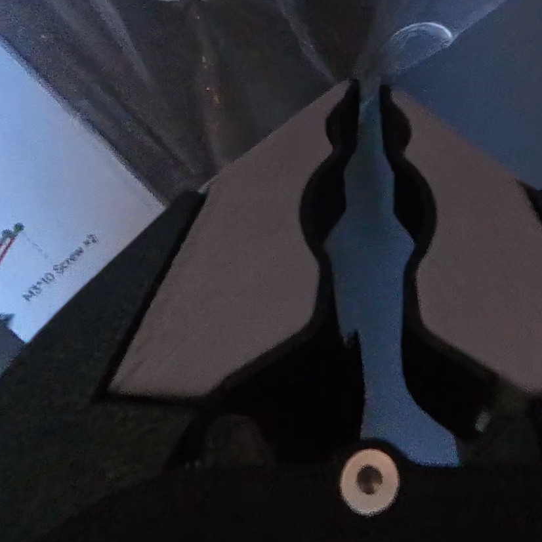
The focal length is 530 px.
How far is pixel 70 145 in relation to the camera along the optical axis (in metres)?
0.151

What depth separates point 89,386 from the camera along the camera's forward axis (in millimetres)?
75

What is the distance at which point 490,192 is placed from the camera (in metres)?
0.088

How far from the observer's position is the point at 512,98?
14.7 centimetres

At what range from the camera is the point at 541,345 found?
0.222 ft

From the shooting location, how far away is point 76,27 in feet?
0.475

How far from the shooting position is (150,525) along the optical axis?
5.9cm

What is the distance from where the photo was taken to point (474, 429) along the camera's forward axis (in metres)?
0.075
